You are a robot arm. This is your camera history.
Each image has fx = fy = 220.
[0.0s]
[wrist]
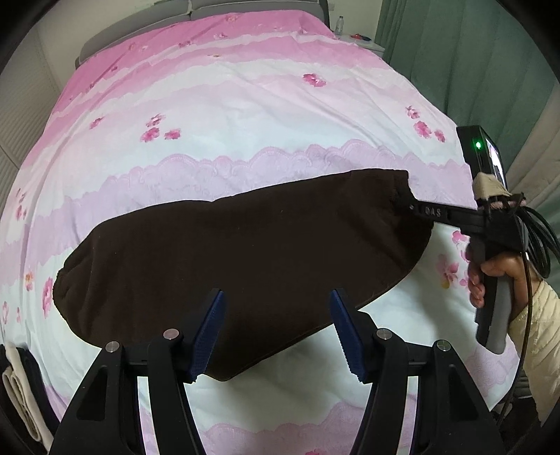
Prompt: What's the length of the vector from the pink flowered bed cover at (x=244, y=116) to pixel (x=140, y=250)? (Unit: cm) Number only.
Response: 29.0

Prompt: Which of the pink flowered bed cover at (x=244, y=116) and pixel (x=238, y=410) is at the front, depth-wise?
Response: pixel (x=238, y=410)

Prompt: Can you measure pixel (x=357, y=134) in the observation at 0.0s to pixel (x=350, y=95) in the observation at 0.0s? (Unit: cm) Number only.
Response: 14.6

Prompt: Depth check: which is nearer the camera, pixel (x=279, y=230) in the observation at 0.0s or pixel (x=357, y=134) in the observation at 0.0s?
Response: pixel (x=279, y=230) in the observation at 0.0s

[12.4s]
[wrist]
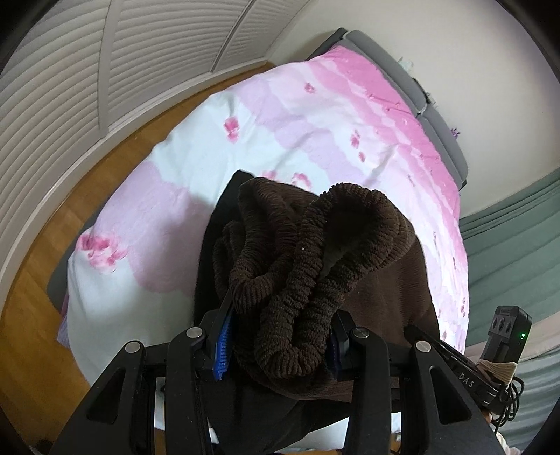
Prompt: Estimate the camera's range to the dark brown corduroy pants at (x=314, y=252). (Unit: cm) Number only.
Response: 9.1

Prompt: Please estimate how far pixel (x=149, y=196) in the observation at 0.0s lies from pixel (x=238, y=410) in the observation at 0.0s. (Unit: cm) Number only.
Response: 31.8

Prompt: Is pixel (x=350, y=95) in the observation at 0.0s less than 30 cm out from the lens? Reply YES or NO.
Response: NO.

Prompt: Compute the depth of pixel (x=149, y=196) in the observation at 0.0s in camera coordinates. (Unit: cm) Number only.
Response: 27.9

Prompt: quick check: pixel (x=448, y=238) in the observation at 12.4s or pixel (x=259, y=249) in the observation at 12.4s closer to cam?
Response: pixel (x=259, y=249) in the observation at 12.4s

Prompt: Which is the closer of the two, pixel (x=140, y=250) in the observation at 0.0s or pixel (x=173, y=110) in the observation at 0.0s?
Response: pixel (x=140, y=250) in the observation at 0.0s

